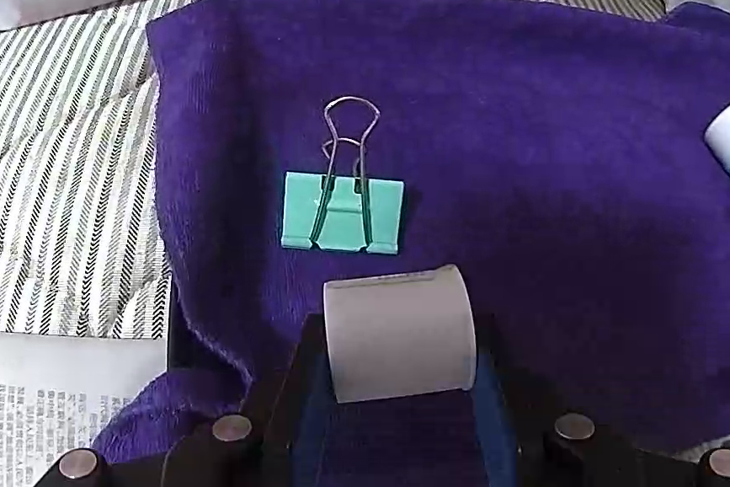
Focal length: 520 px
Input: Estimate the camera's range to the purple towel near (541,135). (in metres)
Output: 0.235
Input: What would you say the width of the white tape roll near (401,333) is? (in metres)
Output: 0.030
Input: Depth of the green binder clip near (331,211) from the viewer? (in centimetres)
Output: 17.9
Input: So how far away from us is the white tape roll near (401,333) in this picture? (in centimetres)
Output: 10.3
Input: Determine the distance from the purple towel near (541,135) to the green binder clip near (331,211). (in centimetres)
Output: 11.1
